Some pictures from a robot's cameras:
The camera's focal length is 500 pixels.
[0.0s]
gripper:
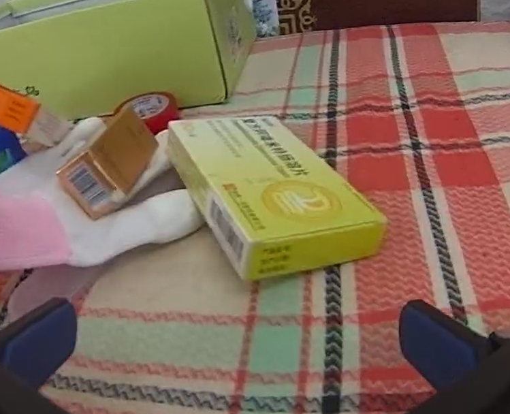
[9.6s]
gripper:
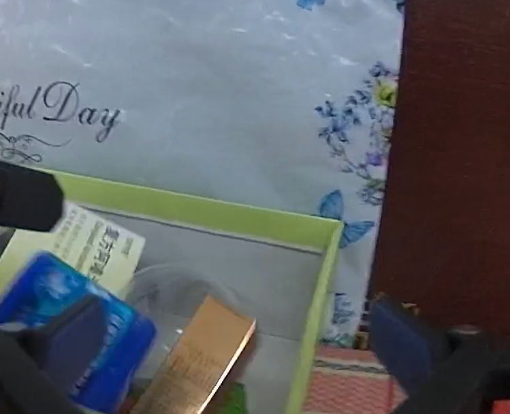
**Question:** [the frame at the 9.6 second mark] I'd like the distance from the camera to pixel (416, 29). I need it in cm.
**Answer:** About 23.8 cm.

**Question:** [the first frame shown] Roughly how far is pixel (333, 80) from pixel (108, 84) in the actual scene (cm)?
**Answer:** About 17.2 cm.

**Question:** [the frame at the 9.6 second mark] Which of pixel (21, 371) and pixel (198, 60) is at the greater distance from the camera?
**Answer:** Pixel (198, 60).

